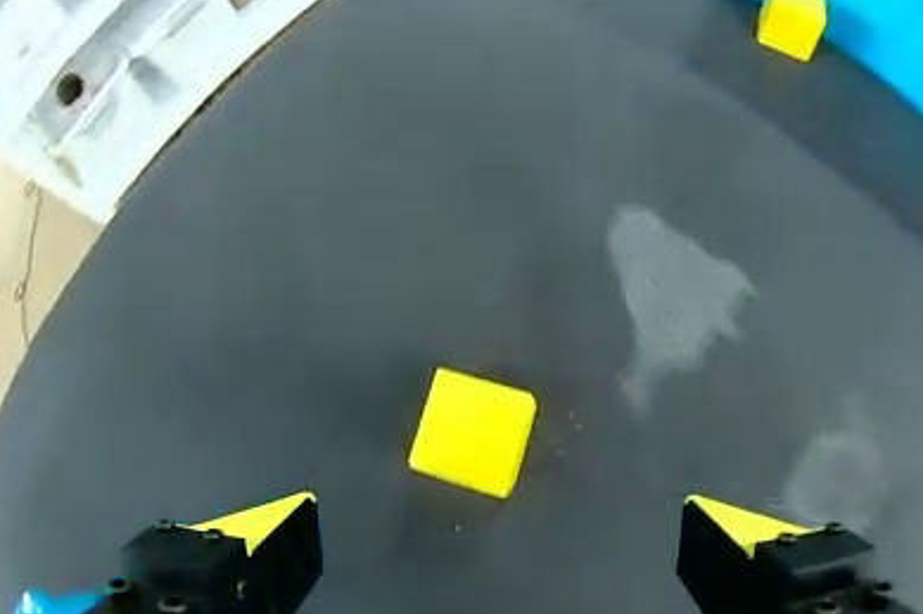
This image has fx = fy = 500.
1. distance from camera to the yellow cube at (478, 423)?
About 14.3 centimeters
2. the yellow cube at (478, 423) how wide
About 3.2 centimeters
